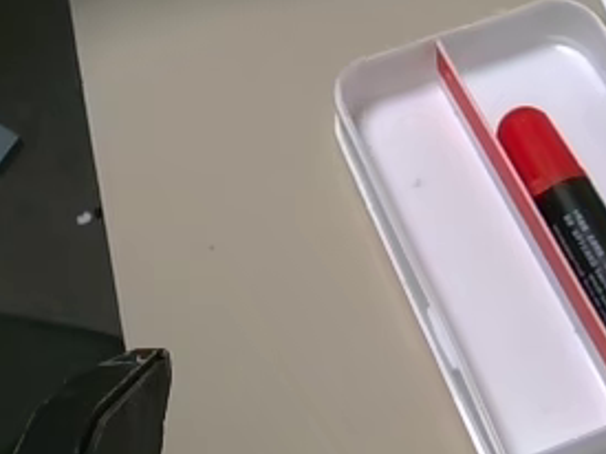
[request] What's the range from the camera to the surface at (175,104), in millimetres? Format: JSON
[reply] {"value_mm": 289}
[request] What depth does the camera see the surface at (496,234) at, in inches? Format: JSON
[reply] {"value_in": 9.4}
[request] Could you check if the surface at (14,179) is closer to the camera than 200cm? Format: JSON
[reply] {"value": true}
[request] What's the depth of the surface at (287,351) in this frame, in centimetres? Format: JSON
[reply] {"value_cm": 23.3}
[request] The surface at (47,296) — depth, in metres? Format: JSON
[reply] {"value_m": 1.165}
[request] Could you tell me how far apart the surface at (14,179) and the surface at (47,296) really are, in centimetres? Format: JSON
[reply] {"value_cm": 21.4}
